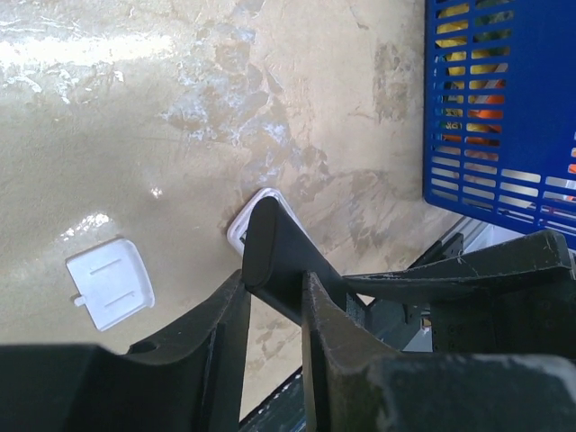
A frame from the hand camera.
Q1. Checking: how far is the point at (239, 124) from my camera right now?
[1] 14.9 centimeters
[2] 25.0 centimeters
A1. [2] 25.0 centimeters

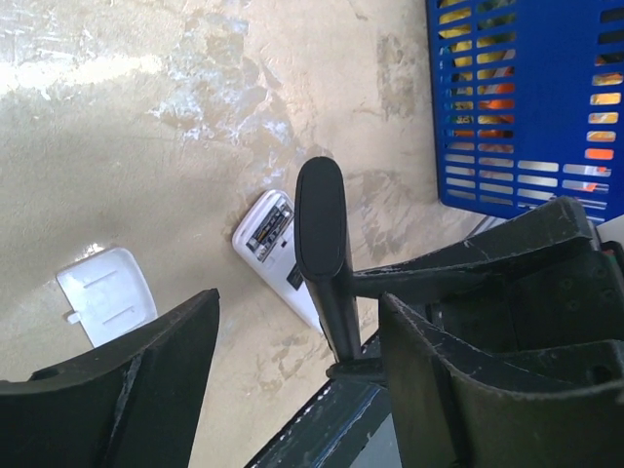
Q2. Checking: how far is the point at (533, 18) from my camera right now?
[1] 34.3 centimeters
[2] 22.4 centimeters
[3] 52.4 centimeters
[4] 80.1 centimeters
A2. [1] 34.3 centimeters

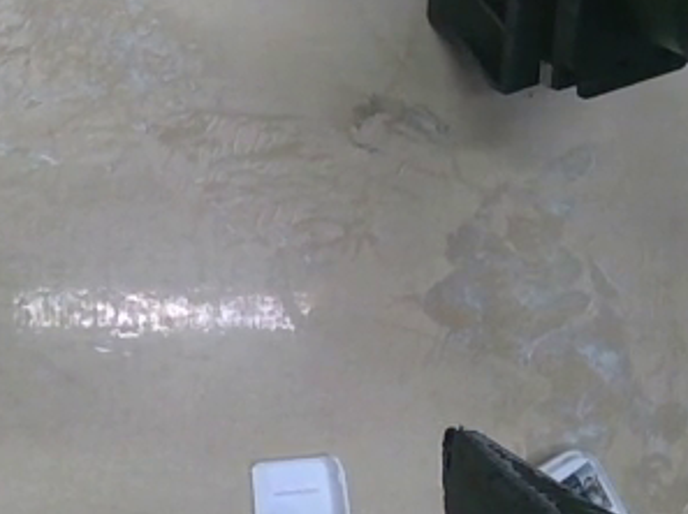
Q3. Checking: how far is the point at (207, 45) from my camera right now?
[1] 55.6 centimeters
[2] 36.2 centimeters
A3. [2] 36.2 centimeters

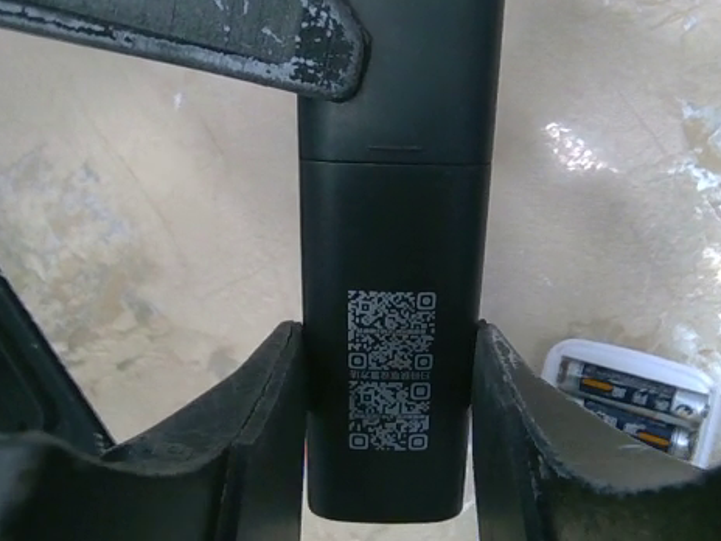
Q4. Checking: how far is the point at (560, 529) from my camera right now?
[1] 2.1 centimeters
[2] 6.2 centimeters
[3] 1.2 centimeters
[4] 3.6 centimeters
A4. [2] 6.2 centimeters

